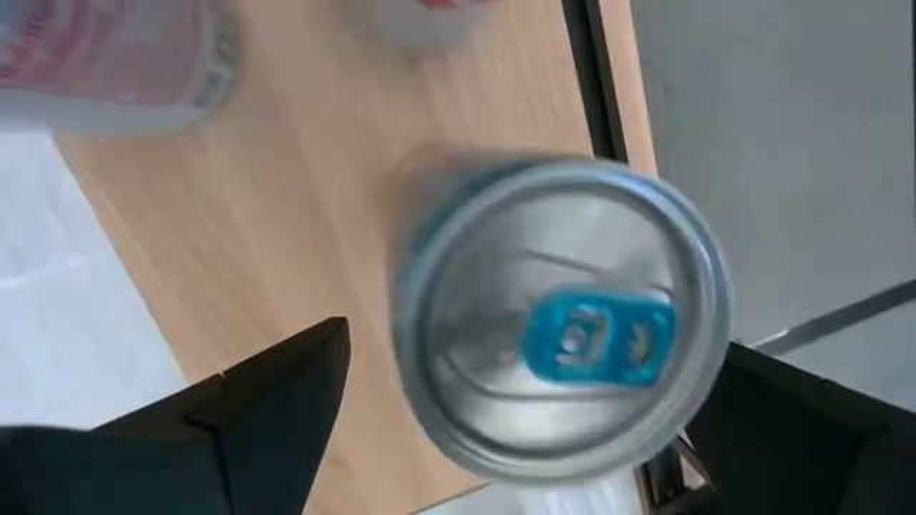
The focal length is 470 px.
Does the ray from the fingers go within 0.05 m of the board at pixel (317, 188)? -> no
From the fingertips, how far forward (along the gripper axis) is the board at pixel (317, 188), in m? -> around 0.13 m
